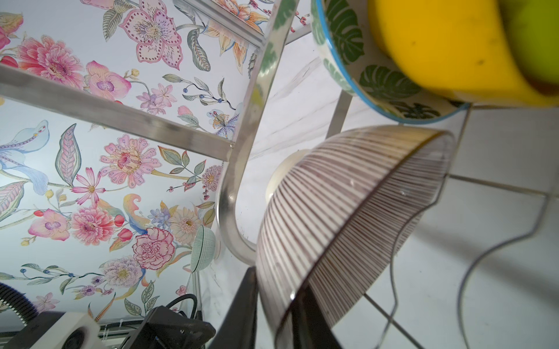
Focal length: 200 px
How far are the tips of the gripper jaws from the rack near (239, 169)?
Around 6.1 centimeters to the rack near (239, 169).

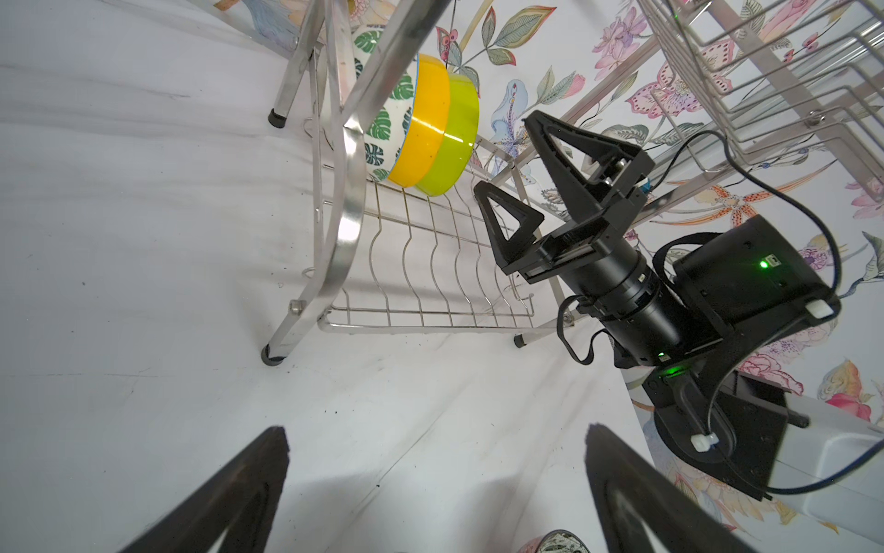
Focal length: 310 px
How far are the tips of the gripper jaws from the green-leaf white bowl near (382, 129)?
Around 20.1 centimeters to the green-leaf white bowl near (382, 129).

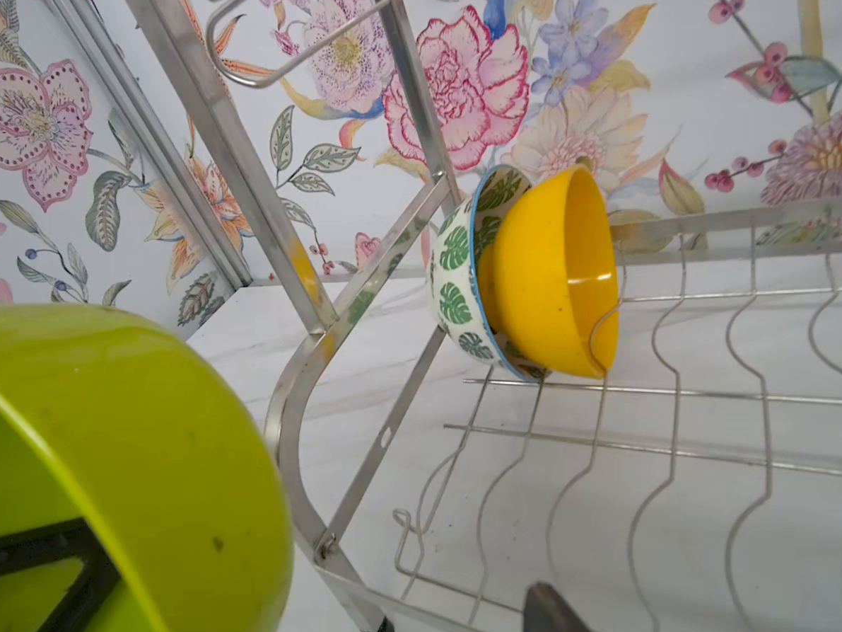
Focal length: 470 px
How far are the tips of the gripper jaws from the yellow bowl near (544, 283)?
Around 17.7 centimeters to the yellow bowl near (544, 283).

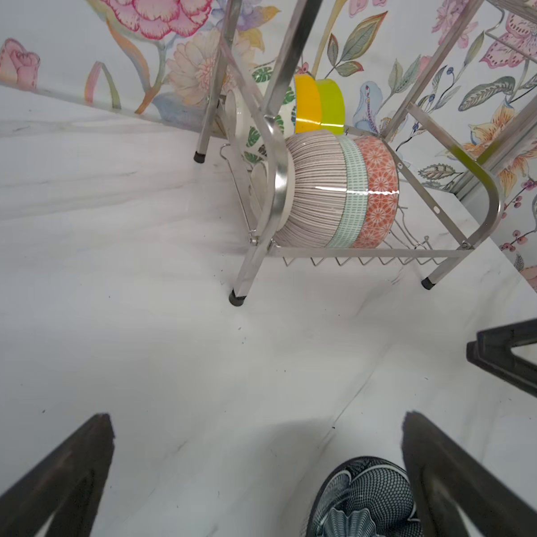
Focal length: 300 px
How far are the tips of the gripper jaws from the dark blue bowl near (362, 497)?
Around 17.8 centimeters to the dark blue bowl near (362, 497).

